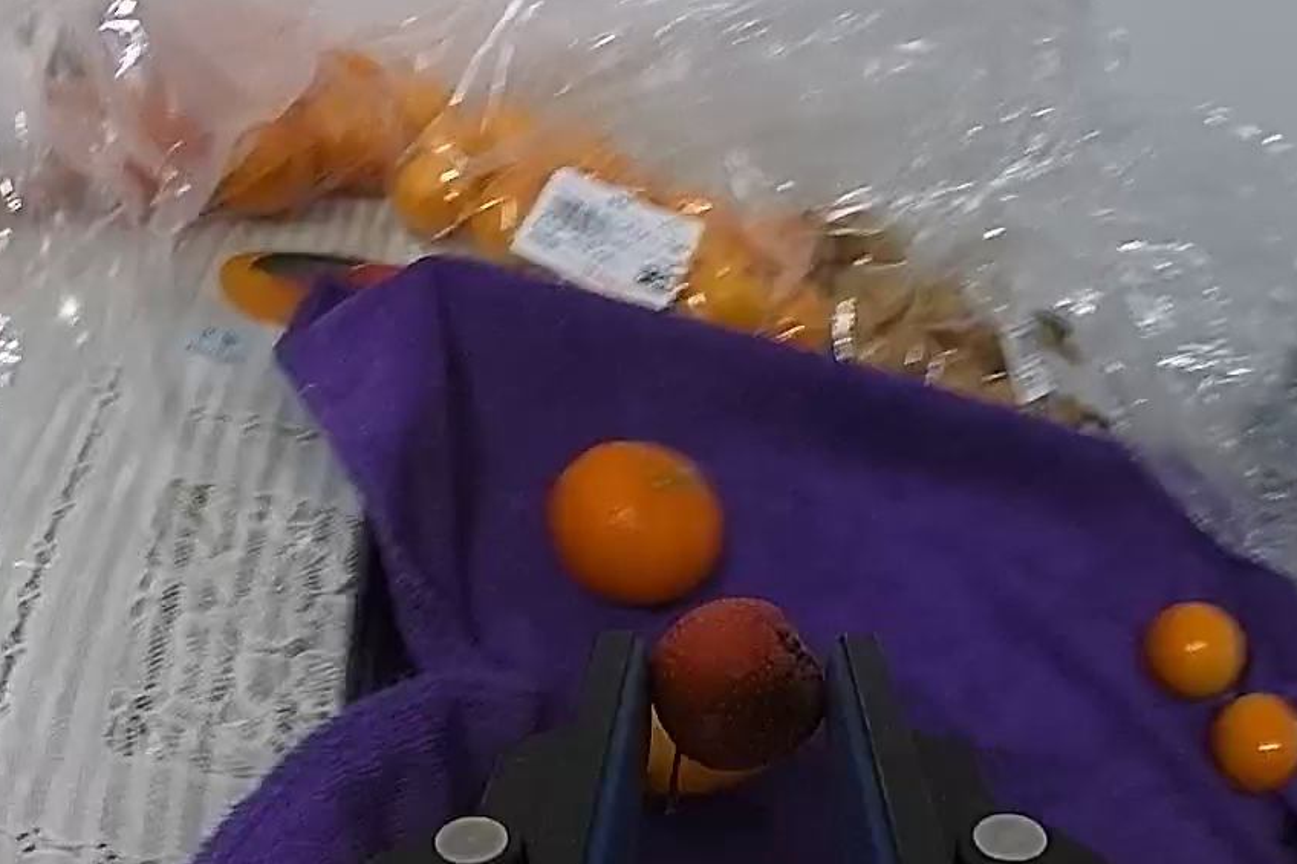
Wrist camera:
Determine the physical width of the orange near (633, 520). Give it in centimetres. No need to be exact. about 4 cm
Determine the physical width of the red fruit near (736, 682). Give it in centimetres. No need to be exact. about 2 cm
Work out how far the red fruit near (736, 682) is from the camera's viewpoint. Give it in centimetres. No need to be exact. about 11 cm
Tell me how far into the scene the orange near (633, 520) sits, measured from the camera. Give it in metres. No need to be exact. about 0.21 m
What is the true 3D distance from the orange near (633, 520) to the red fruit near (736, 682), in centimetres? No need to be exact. about 10 cm
